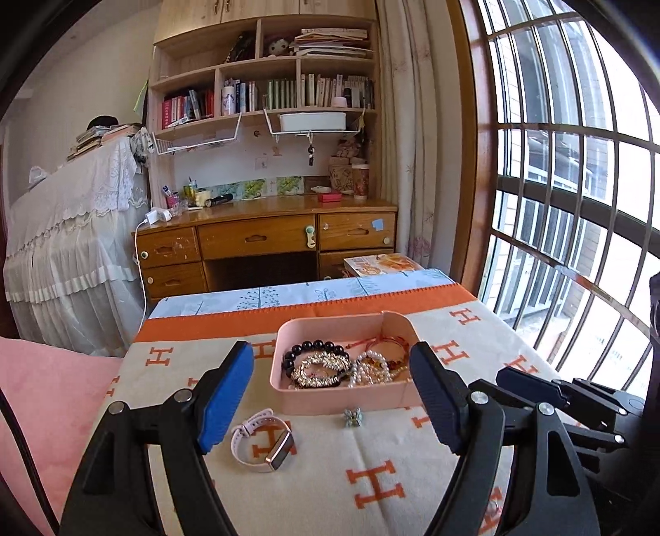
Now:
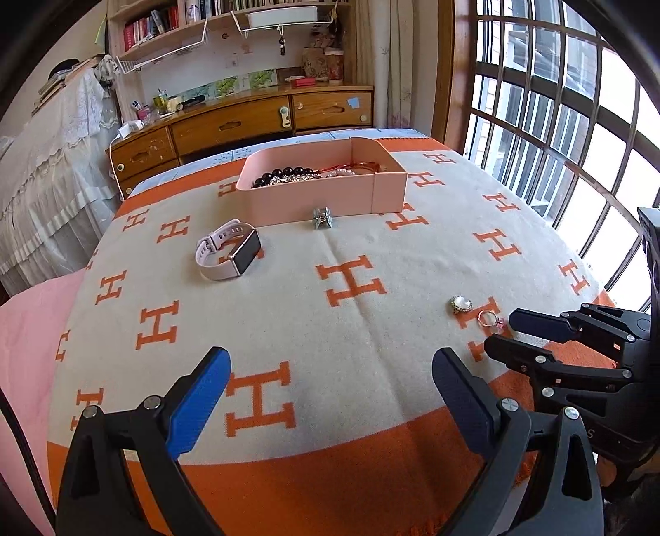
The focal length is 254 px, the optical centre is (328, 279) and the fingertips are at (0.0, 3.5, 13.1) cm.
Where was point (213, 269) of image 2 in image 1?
[249, 466]
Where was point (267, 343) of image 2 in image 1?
out of view
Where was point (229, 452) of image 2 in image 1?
out of view
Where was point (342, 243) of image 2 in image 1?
[370, 445]
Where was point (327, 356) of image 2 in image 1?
out of view
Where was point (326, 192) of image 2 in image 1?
[358, 395]
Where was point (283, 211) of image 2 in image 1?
[315, 407]
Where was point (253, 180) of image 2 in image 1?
[283, 355]
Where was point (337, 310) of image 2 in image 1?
[363, 512]
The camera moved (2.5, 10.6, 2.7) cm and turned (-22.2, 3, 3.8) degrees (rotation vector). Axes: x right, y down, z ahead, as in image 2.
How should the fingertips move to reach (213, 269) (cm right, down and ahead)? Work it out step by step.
Same point in image 1: (249, 466)
Lens distortion: too large to triangulate
Depth by eye ≈ 20.3 cm
Right of the camera ≈ -9.9 cm
Down from the camera ≈ -0.9 cm
From the fingertips = (right, down, depth) - fingertips = (-9.9, -0.9, 20.3) - (0.0, 3.5, 13.1) = (-9.9, -4.4, 7.2) cm
Would closing now pinch that exact spot? no
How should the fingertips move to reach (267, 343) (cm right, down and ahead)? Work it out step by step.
Same point in image 1: out of view, so can't triangulate
Depth by eye ≈ 17.2 cm
Right of the camera ≈ -4.3 cm
Down from the camera ≈ 4.5 cm
From the fingertips = (right, down, depth) - fingertips = (-4.3, 4.5, 17.2) - (0.0, 3.5, 13.1) = (-4.3, 1.0, 4.1) cm
Would closing now pinch that exact spot? no
